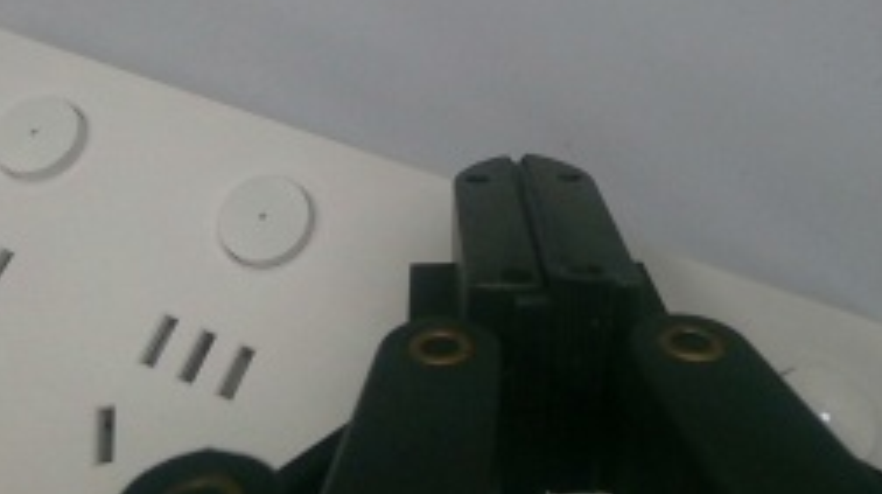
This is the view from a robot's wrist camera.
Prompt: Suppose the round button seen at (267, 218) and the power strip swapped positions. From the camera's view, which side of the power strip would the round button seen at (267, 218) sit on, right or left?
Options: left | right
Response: left

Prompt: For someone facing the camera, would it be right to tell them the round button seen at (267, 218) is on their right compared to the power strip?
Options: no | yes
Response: no

